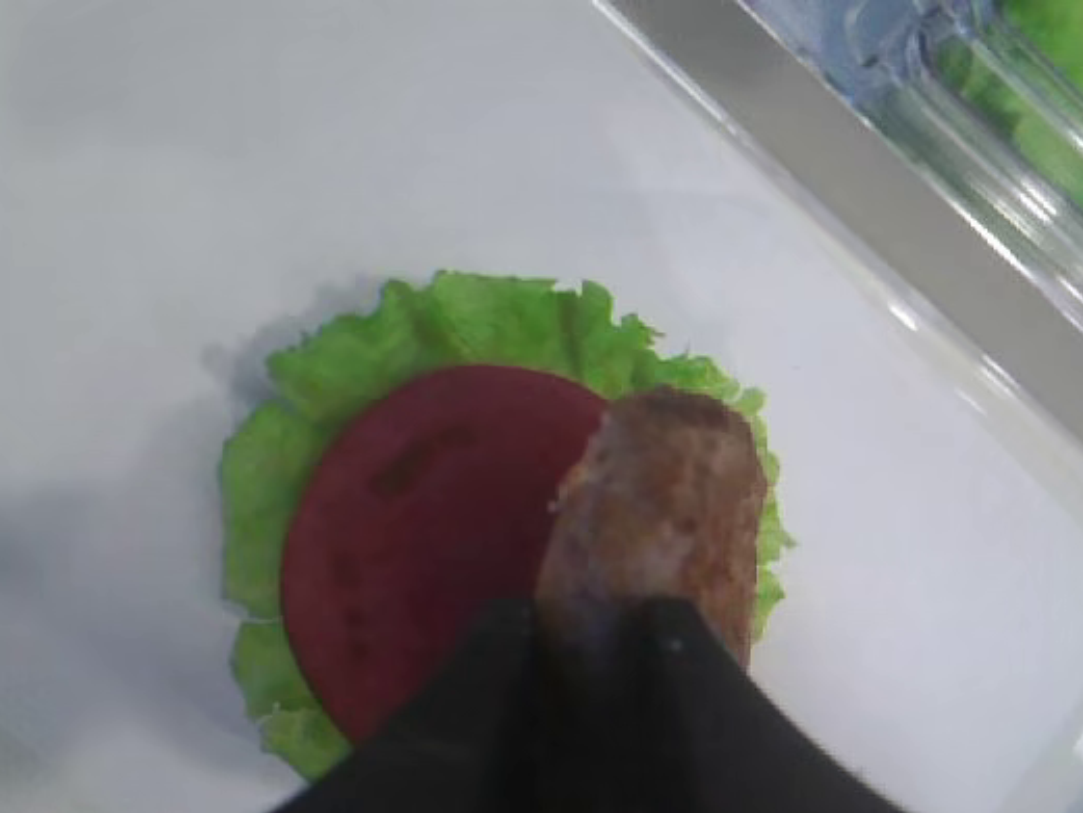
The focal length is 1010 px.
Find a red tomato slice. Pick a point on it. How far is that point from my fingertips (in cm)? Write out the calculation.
Where the fingertips would meet: pixel (590, 675), depth: about 12.2 cm
Red tomato slice: pixel (425, 529), depth: about 19.6 cm
Forward = object depth - fingertip depth = 19.6 - 12.2 = 7.4 cm
Right of the fingertips: about -3.2 cm
Down from the fingertips: about -1.3 cm
Distance = sqrt(forward^2 + right^2 + down^2) = sqrt(7.4^2 + (-3.2)^2 + (-1.3)^2) = 8.2 cm
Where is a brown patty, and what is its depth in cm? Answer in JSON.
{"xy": [639, 564], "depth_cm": 11.6}
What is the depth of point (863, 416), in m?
0.25
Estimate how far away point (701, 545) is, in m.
0.12
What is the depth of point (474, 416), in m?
0.20
